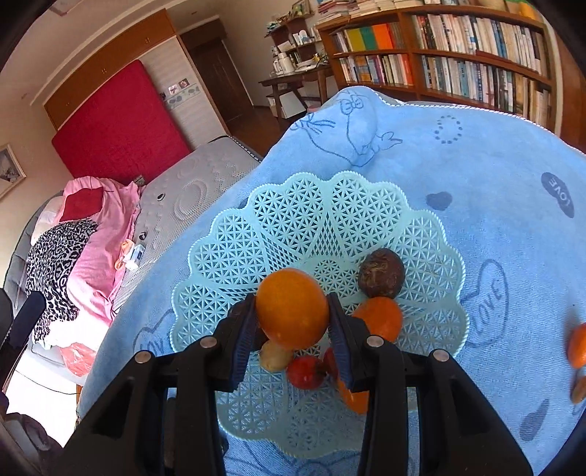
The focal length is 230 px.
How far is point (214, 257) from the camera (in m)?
0.198
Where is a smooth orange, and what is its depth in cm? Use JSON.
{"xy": [292, 303], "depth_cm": 9.8}
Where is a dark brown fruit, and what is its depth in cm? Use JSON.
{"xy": [381, 275], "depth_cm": 15.7}
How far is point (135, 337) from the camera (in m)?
0.173
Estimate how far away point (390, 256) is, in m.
0.161
